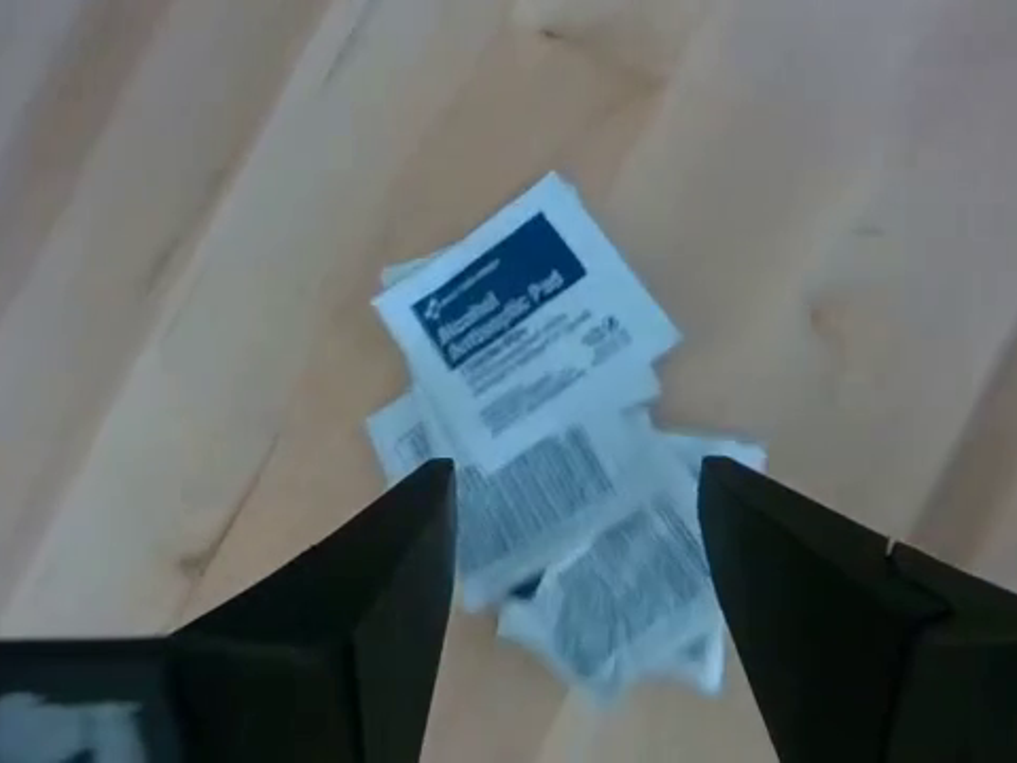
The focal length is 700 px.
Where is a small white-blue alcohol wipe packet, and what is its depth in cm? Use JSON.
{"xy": [528, 327], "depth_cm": 15.2}
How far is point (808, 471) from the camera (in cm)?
14.2
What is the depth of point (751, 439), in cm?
14.4
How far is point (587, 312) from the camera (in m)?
0.150
